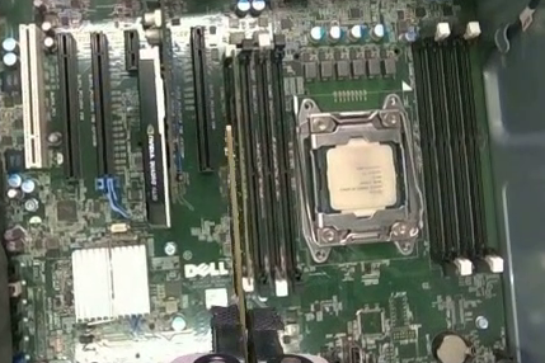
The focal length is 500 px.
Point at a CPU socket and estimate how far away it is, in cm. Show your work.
Pixel: (357, 175)
Endpoints: (352, 112), (365, 242)
Apparent size = √((365 − 352)² + (242 − 112)²) = 131 px
Actual size ≈ 8.2 cm
Distance from the camera = focal length × actual size / apparent size = 500 × 8.2 / 131 = 31.3 cm
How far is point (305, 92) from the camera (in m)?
0.322
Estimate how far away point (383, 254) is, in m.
0.319
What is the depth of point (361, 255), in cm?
31.8
